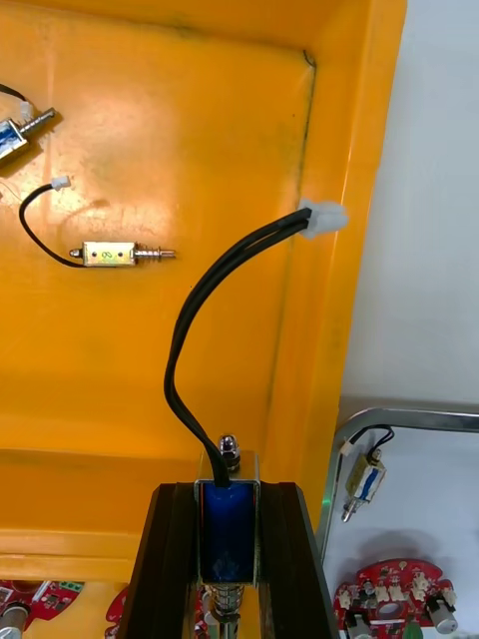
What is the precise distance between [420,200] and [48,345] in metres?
0.26

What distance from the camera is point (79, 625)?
28.5 cm

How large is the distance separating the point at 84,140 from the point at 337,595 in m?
0.36

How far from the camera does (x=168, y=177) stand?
0.24m

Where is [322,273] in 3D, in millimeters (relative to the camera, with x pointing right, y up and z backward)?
(46, 18, -195)

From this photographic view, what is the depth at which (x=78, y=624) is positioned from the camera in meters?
0.28

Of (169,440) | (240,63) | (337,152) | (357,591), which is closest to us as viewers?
(337,152)

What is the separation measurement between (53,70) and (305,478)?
0.27 meters

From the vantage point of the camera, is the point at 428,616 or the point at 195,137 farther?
the point at 428,616

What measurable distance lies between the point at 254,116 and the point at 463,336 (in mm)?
206

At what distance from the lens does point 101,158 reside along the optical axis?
0.23 m

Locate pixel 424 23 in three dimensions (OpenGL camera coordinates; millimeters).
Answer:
(119, 175, -238)

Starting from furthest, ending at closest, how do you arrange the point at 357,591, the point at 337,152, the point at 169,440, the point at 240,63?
the point at 357,591
the point at 169,440
the point at 240,63
the point at 337,152

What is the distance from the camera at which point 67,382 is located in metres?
0.25

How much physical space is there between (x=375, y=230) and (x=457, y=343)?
0.10 m

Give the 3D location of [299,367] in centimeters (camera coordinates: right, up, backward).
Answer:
(3.9, -3.2, -21.8)

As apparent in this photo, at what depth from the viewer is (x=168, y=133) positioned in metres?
0.23

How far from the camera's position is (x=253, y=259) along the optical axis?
0.823 ft

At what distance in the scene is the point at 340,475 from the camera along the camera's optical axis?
28.4 centimetres

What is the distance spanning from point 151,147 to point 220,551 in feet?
0.70

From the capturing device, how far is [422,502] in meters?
0.29

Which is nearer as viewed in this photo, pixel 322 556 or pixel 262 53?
pixel 262 53
